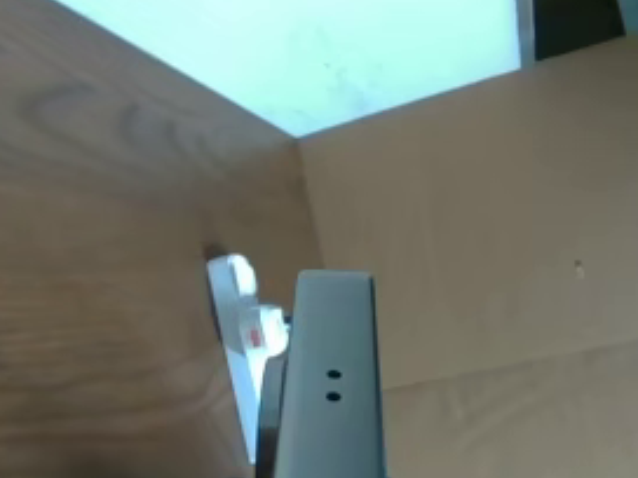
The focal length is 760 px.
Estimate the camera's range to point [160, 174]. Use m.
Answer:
0.719
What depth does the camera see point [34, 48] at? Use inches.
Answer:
22.3
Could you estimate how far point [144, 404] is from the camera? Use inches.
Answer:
23.1
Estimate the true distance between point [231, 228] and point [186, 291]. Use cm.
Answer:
16.0
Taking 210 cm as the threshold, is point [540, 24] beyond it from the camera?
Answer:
nope
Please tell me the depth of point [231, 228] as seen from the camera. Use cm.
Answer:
85.8
